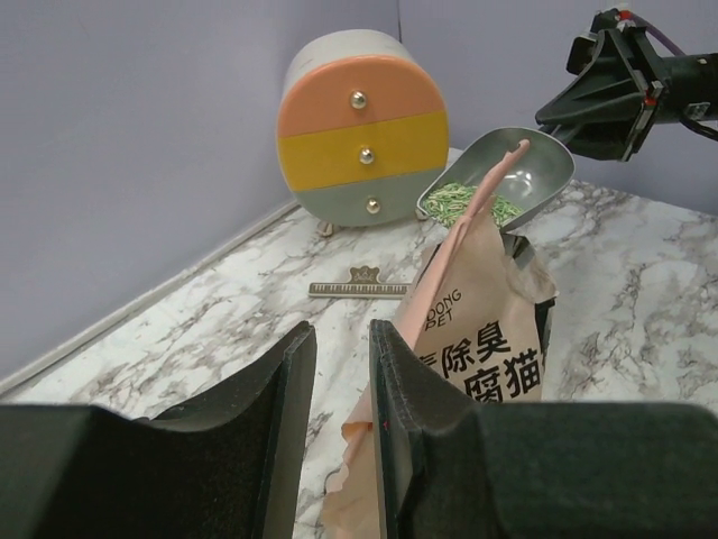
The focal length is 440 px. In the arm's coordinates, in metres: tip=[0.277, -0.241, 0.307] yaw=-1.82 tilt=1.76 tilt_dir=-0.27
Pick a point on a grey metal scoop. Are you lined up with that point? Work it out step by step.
Grey metal scoop: at (542, 174)
Where the gripper would land if lowered straight down: below the image
Error right in the image ≈ 0.147 m
Error up in the image ≈ 0.226 m
Image right, in the arm's axes = (cos(yaw), sin(yaw)) = (cos(-1.82), sin(-1.82)) = (-0.247, -0.969)
Image up, in the arm's axes = (-sin(yaw), cos(yaw)) = (0.969, -0.247)
Move = error right · image right + error up · image up = 0.147 · (-0.247, -0.969) + 0.226 · (0.969, -0.247) = (0.183, -0.198) m
Goal = tip + move = (0.277, -0.241) + (0.183, -0.198) = (0.460, -0.439) m
Length of the move = √(0.183² + (-0.198)²) = 0.270 m
Lined up (within 0.02 m)? 0.270 ≥ 0.02, so no
